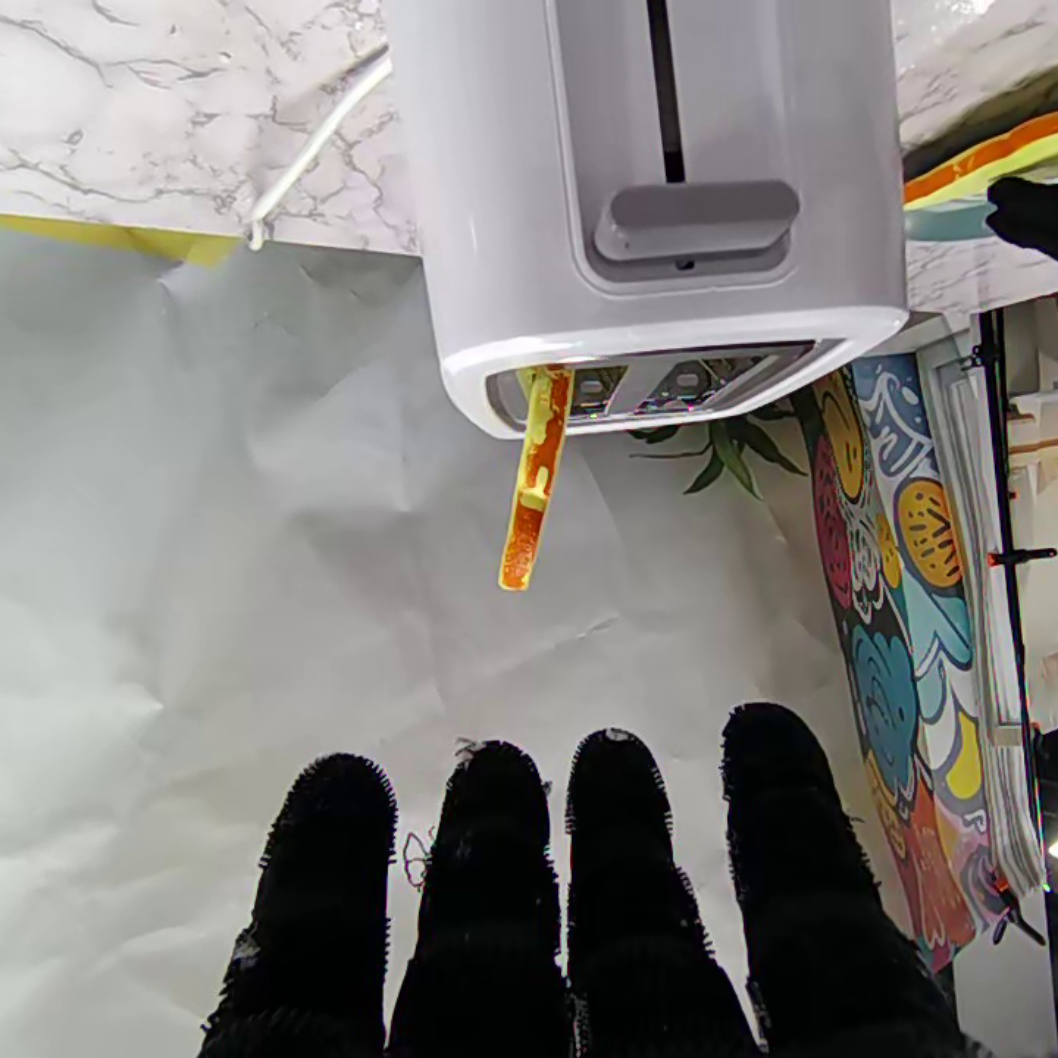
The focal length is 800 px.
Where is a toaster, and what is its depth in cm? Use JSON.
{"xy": [656, 177], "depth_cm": 19.0}
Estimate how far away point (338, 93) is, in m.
0.374
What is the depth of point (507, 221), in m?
0.188
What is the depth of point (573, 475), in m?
1.002
